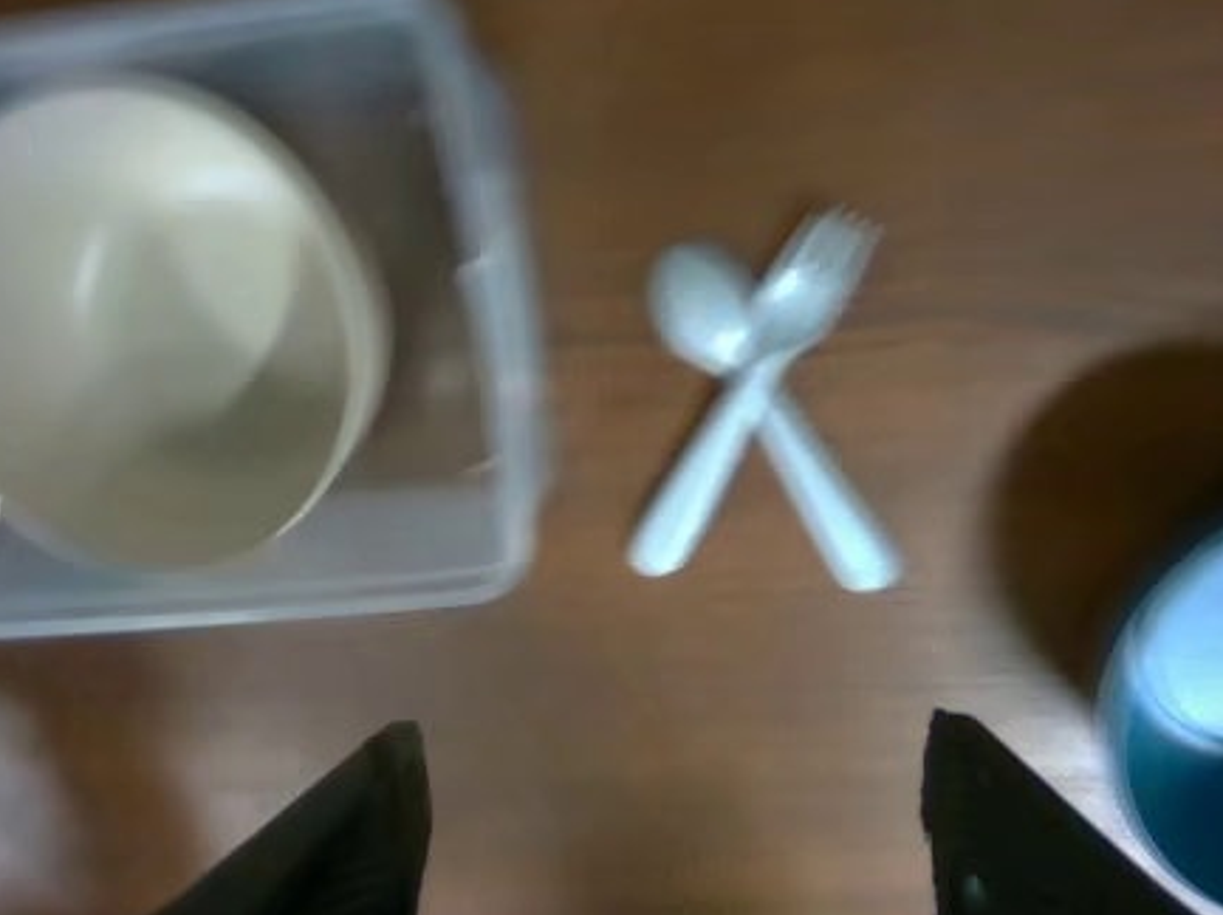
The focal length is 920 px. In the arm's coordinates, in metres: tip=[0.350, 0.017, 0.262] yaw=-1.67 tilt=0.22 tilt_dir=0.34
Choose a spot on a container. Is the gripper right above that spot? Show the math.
Container: pixel (419, 111)
Spot straight below the gripper: (724, 368)
Error right in the picture: about -0.118 m
Error up in the picture: about 0.098 m
Picture right, in the arm's axes = (cos(yaw), sin(yaw)) = (cos(-1.67), sin(-1.67)) = (-0.099, -0.995)
Picture up, in the arm's axes = (-sin(yaw), cos(yaw)) = (0.995, -0.099)
Move = error right * picture right + error up * picture up = -0.118 * (-0.099, -0.995) + 0.098 * (0.995, -0.099) = (0.109, 0.108) m
New position = tip + move = (0.350, 0.017) + (0.109, 0.108) = (0.459, 0.125) m
Length of the move = sqrt(0.109^2 + 0.108^2) = 0.153 m
Lined up (within 0.02 m)? 0.153 >= 0.02, so no
